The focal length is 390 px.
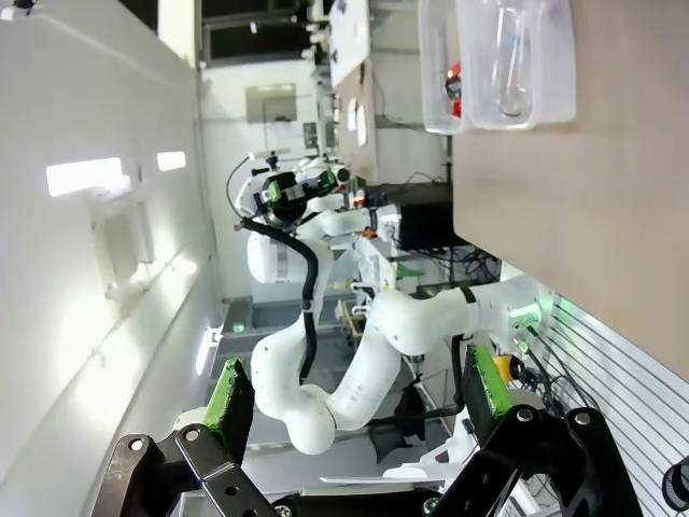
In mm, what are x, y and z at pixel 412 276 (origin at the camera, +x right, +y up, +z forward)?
(611, -85, 3500)

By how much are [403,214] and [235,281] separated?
3963 millimetres

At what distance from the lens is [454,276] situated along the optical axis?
2908 mm

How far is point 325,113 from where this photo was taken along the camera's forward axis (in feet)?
15.750

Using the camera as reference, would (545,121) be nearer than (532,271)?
Yes

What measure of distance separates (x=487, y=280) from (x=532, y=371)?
5.444 feet

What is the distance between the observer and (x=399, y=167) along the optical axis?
111.89 inches

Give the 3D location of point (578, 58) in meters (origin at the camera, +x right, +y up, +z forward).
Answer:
(0.351, 0.313, 0.454)

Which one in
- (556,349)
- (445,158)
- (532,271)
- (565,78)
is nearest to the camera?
(565,78)

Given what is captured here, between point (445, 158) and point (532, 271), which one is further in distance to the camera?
point (445, 158)

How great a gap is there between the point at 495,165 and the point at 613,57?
1.283 feet

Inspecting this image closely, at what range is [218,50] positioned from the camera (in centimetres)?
433.7

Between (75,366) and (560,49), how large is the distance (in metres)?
2.820

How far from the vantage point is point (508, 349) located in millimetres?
918

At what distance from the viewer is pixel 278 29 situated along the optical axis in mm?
4375

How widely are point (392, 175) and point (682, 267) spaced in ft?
8.564

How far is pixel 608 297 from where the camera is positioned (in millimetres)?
483

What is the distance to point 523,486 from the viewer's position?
31.85 inches

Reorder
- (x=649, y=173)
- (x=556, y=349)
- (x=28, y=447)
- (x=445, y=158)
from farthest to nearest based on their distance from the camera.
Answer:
(x=445, y=158) > (x=28, y=447) > (x=556, y=349) > (x=649, y=173)

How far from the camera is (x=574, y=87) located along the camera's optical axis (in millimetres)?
484

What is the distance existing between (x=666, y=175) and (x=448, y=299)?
578 mm

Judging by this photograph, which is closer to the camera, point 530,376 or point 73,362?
point 530,376

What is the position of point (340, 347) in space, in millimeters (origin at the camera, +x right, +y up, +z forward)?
(-56, -1003, 4818)
